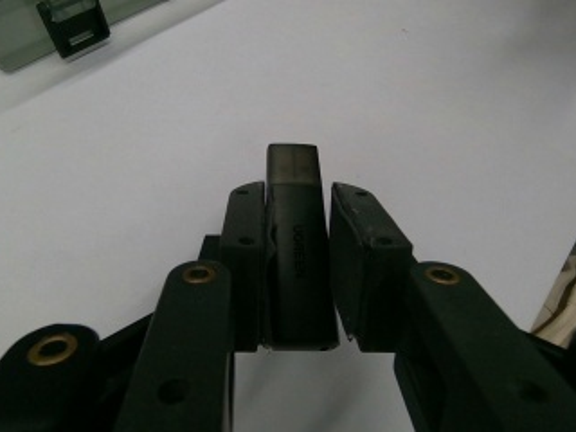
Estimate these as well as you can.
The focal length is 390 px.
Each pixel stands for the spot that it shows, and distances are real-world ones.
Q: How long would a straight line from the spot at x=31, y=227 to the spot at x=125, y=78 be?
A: About 8.4 centimeters, straight-line.
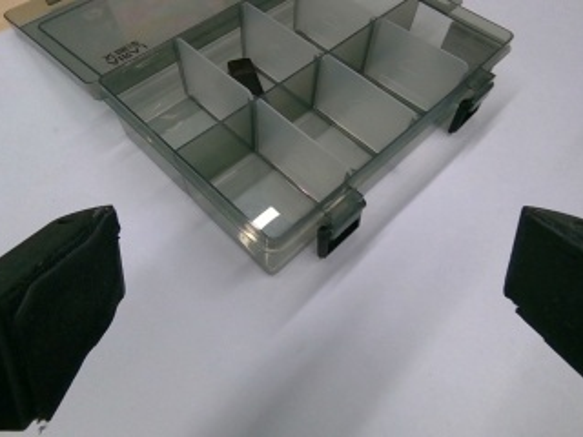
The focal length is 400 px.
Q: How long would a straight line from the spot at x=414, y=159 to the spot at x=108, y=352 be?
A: About 18.8 centimeters, straight-line.
